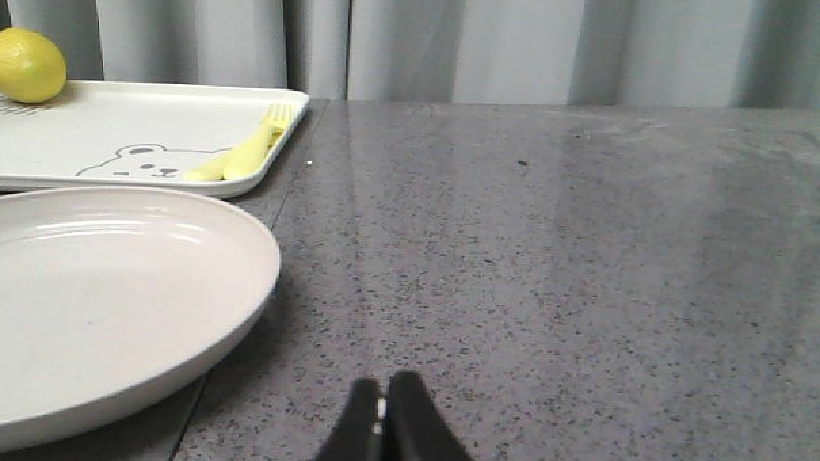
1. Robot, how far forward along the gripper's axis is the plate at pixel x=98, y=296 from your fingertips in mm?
The plate at pixel x=98, y=296: 182 mm.
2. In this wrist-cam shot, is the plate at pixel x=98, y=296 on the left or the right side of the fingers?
Going by the photo, left.
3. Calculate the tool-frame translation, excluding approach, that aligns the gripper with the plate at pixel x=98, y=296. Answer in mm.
You'd move 135 mm left and 60 mm down.
